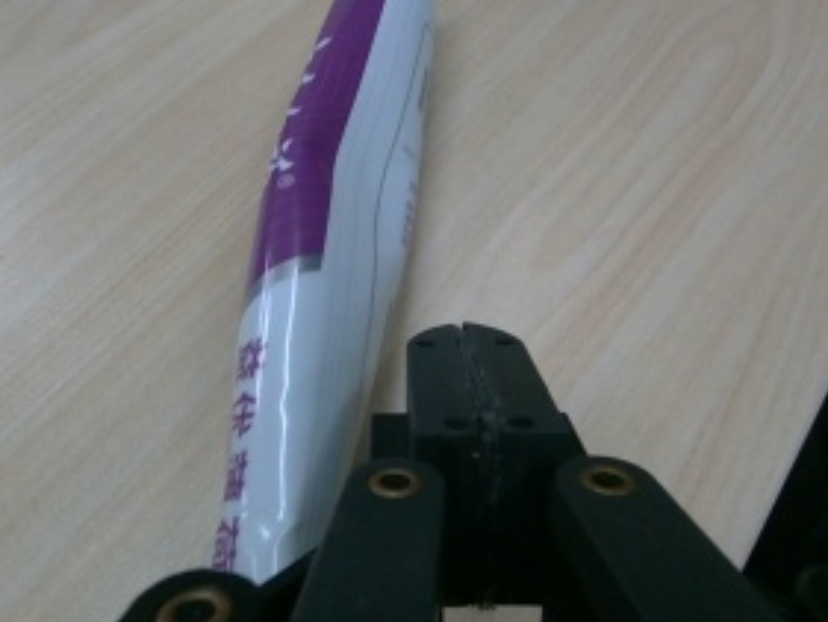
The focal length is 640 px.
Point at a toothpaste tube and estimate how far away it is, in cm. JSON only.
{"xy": [343, 178], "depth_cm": 13.6}
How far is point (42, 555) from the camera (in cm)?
12.4
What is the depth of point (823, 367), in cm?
13.3
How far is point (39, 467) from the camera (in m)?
0.134
